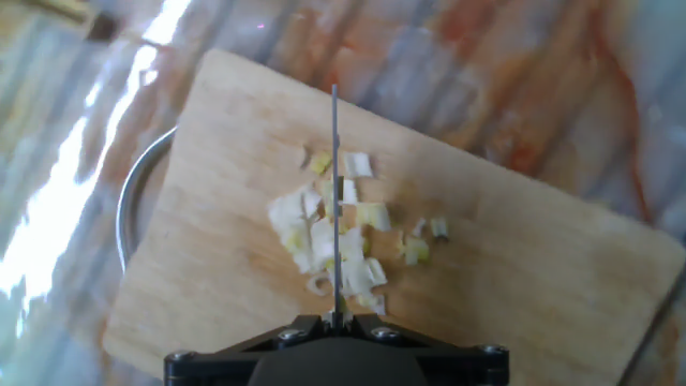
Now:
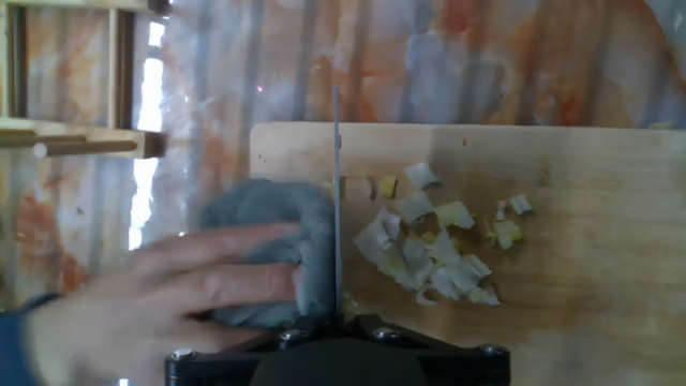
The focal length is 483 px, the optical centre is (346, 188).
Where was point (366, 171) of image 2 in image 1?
[305, 140]
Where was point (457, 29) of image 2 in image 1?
[450, 37]
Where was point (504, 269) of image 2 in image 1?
[400, 283]
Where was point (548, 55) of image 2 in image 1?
[523, 97]
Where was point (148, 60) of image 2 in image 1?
out of view
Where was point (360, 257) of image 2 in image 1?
[268, 222]
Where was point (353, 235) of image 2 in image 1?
[269, 198]
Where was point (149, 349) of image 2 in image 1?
out of view
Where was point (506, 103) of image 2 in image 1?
[466, 127]
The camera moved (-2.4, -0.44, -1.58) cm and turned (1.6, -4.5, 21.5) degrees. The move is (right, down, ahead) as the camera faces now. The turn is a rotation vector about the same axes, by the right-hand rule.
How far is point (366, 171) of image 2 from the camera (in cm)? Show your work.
In image 1: (305, 140)
Lens distortion: small
With the camera's turn undone = (305, 140) rotated by (-1.6, 4.5, -21.5) degrees = (330, 165)
Shift in x = 330 - 366 = -36 px
Pixels from centre = 330 - 346 = -16 px
Depth = (focal length * move right - pixels from centre * move ahead) / shift = (483 * (-2.4) - (-16) * (-1.58)) / (-36) = (-1159.2 - 25.28) / (-36) = -1184.48 / (-36) = 32.9 cm
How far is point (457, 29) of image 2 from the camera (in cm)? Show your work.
In image 1: (450, 37)
Lens distortion: small
With the camera's turn undone = (450, 37) rotated by (-1.6, 4.5, -21.5) degrees = (427, 15)
Shift in x = 427 - 457 = -30 px
Pixels from centre = 427 - 346 = 81 px
Depth = (focal length * move right - pixels from centre * move ahead) / shift = (483 * (-2.4) - 81 * (-1.58)) / (-30) = (-1159.2 - (-127.98)) / (-30) = -1031.22 / (-30) = 34.4 cm
